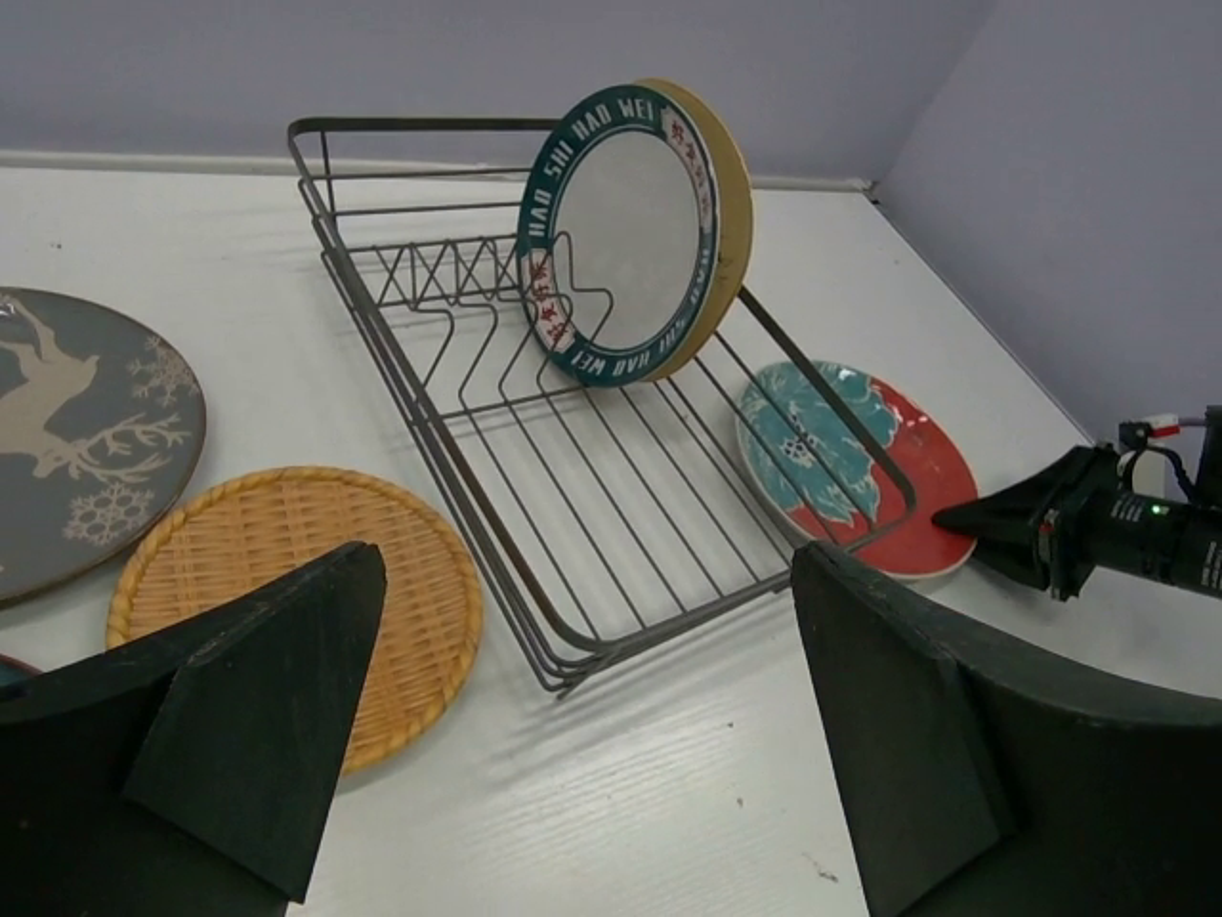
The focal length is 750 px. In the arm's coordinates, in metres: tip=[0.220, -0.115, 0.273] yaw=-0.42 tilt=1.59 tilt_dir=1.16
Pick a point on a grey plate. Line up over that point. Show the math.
Grey plate: pixel (104, 425)
Going straight down, the gripper lands at: (434, 860)
Offset right in the picture ≈ -0.217 m
Offset up in the picture ≈ 0.204 m
Picture right, in the arm's axes = (cos(yaw), sin(yaw)) = (cos(-0.42), sin(-0.42)) = (0.913, -0.408)
Picture up, in the arm's axes = (-sin(yaw), cos(yaw)) = (0.408, 0.913)
Move = offset right · picture right + offset up · picture up = -0.217 · (0.913, -0.408) + 0.204 · (0.408, 0.913) = (-0.115, 0.275) m
Goal = tip + move = (0.220, -0.115) + (-0.115, 0.275) = (0.105, 0.160) m
Distance to move = √((-0.115)² + 0.275²) = 0.298 m
Lined up to begin with (within 0.02 m)? 0.298 ≥ 0.02, so no
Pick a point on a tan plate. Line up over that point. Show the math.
Tan plate: pixel (728, 157)
Going straight down, the gripper lands at: (434, 860)
Offset right in the picture ≈ 0.098 m
Offset up in the picture ≈ 0.343 m
Picture right, in the arm's axes = (cos(yaw), sin(yaw)) = (cos(-0.42), sin(-0.42)) = (0.913, -0.408)
Picture up, in the arm's axes = (-sin(yaw), cos(yaw)) = (0.408, 0.913)
Move = offset right · picture right + offset up · picture up = 0.098 · (0.913, -0.408) + 0.343 · (0.408, 0.913) = (0.229, 0.273) m
Goal = tip + move = (0.220, -0.115) + (0.229, 0.273) = (0.449, 0.158) m
Distance to move = √(0.229² + 0.273²) = 0.356 m
Lined up to begin with (within 0.02 m)? 0.356 ≥ 0.02, so no
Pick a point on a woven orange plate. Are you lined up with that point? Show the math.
Woven orange plate: pixel (256, 526)
Going straight down, the gripper lands at: (434, 860)
Offset right in the picture ≈ -0.121 m
Offset up in the picture ≈ 0.154 m
Picture right, in the arm's axes = (cos(yaw), sin(yaw)) = (cos(-0.42), sin(-0.42)) = (0.913, -0.408)
Picture up, in the arm's axes = (-sin(yaw), cos(yaw)) = (0.408, 0.913)
Move = offset right · picture right + offset up · picture up = -0.121 · (0.913, -0.408) + 0.154 · (0.408, 0.913) = (-0.048, 0.190) m
Goal = tip + move = (0.220, -0.115) + (-0.048, 0.190) = (0.172, 0.075) m
Distance to move = √((-0.048)² + 0.190²) = 0.196 m
Lined up (within 0.02 m)? 0.196 ≥ 0.02, so no
